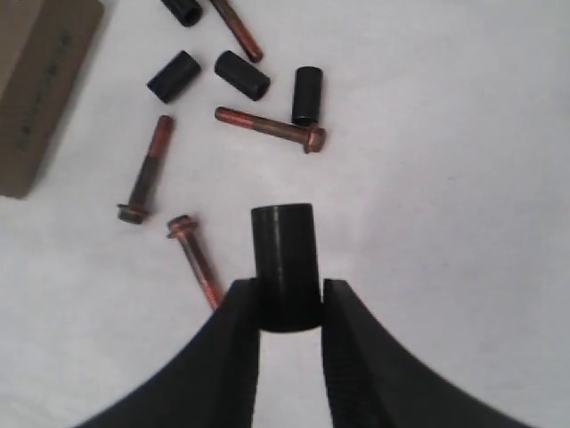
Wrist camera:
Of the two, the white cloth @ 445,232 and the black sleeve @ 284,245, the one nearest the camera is the black sleeve.
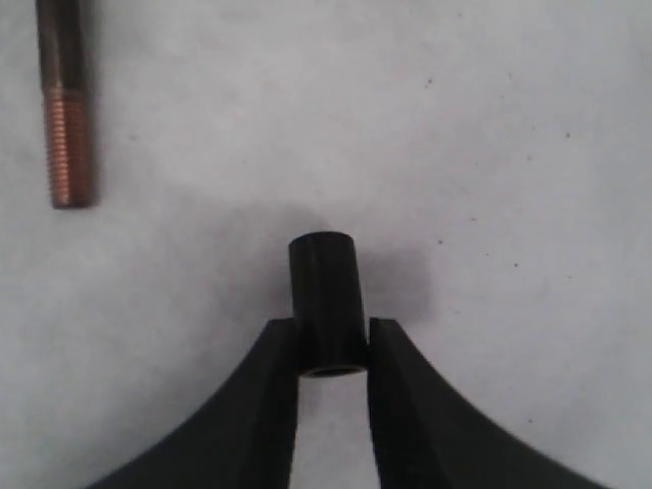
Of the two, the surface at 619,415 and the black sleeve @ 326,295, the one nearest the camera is the black sleeve @ 326,295.
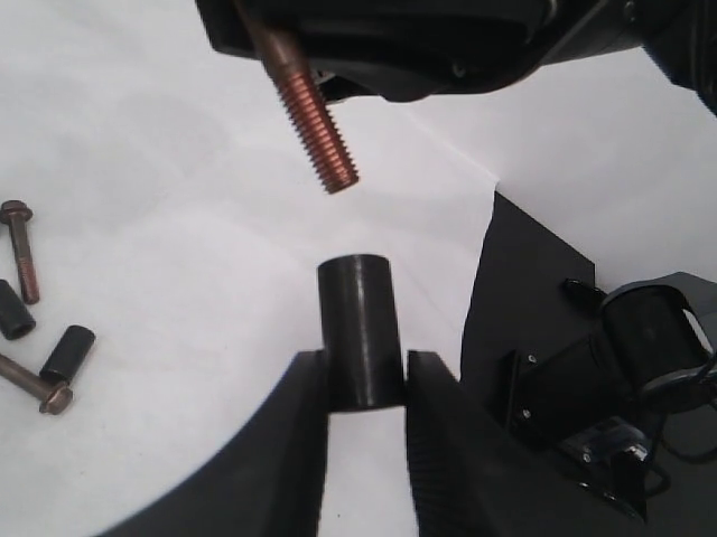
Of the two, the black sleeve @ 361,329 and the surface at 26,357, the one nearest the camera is the black sleeve @ 361,329.
